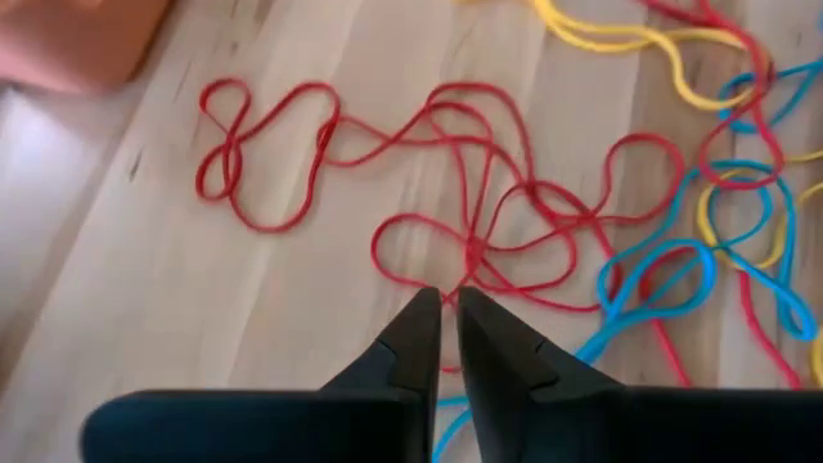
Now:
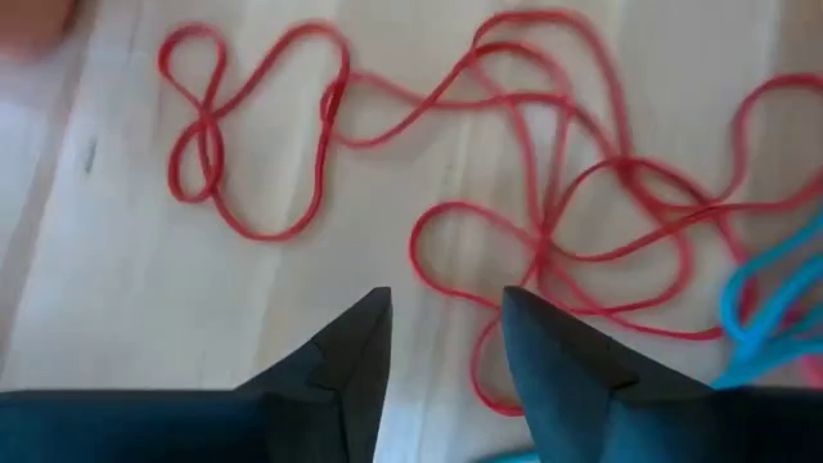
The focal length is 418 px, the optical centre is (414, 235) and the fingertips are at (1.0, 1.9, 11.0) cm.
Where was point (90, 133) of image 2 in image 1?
[138, 149]
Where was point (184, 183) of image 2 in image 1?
[207, 186]
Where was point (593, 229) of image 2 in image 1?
[509, 231]
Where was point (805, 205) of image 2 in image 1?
[652, 219]
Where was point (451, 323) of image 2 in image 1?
[401, 305]
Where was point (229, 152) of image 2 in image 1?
[245, 166]
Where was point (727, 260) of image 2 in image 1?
[601, 254]
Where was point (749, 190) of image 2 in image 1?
[615, 208]
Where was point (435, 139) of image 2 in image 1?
[397, 164]
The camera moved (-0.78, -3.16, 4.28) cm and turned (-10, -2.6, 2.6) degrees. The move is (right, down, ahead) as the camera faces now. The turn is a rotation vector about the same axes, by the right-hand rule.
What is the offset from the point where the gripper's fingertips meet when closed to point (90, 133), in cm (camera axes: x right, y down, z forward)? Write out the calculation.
Same point in image 1: (138, 149)
Lens distortion: small
With the camera's turn undone = (138, 149) rotated by (10, 2.6, -2.6) degrees = (146, 86)
Shift in x = 146 - 90 = 56 px
Pixels from centre = 146 - 414 = -268 px
Depth = (focal length * move right - pixels from centre * move ahead) / shift = (418 * (-0.78) - (-268) * 4.28) / 56 = (-326.04 - (-1147.04)) / 56 = 821 / 56 = 14.7 cm
Right of the camera = (x - centre x) * depth / focal length = (90 - 414) * 14.7 / 418 = -11.4 cm
Down from the camera = (y - centre y) * depth / focal length = (133 - 235) * 14.7 / 418 = -3.6 cm
Offset = (right, down, depth) - fingertips = (-11.4, -3.6, 14.7) - (1.0, 1.9, 11.0) = (-12.4, -5.5, 3.7) cm
Between the fingers? no
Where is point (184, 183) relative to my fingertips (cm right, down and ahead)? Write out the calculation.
Same point in image 1: (207, 186)
Lens distortion: small
With the camera's turn undone = (207, 186) rotated by (10, 2.6, -2.6) degrees = (220, 121)
Shift in y = 121 - 183 = -62 px
Pixels from centre = 121 - 235 = -114 px
Depth = (focal length * move down - pixels from centre * move ahead) / shift = (418 * (-3.16) - (-114) * 4.28) / (-62) = (-1320.88 - (-487.92)) / (-62) = -832.96 / (-62) = 13.4 cm
Right of the camera = (x - centre x) * depth / focal length = (184 - 414) * 13.4 / 418 = -7.4 cm
Down from the camera = (y - centre y) * depth / focal length = (183 - 235) * 13.4 / 418 = -1.7 cm
Offset = (right, down, depth) - fingertips = (-7.4, -1.7, 13.4) - (1.0, 1.9, 11.0) = (-8.4, -3.6, 2.4) cm
Between the fingers? no
